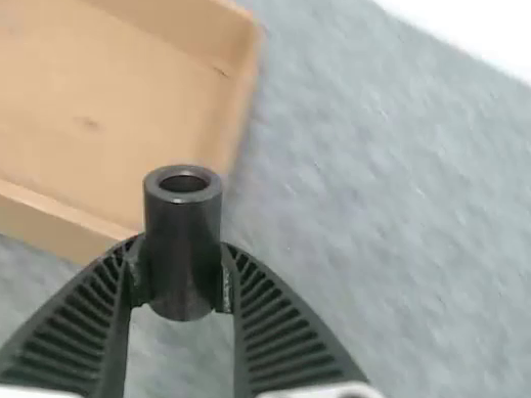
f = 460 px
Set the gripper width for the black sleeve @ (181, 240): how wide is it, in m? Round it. 0.02 m, roughly.
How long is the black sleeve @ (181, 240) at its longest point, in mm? Estimated 42 mm.
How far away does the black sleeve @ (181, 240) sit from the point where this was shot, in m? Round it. 0.11 m, roughly.
